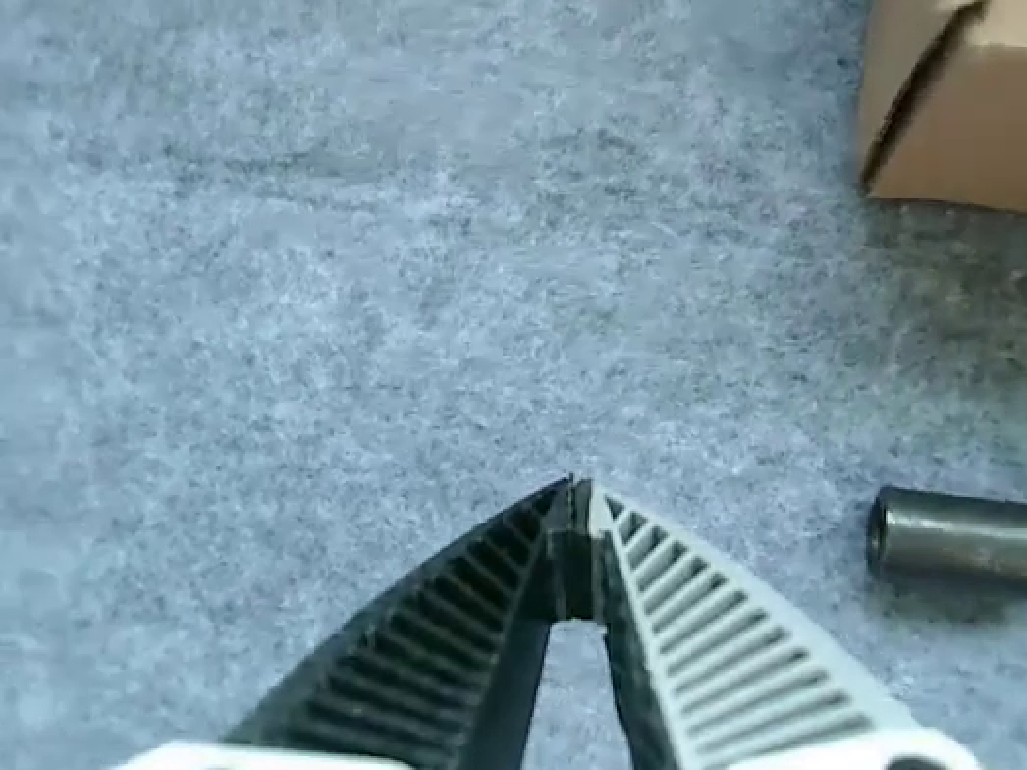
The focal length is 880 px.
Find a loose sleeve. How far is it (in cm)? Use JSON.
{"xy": [974, 543], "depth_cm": 15.5}
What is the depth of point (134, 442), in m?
0.18
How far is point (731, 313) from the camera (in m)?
0.18
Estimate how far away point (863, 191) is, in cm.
18.3
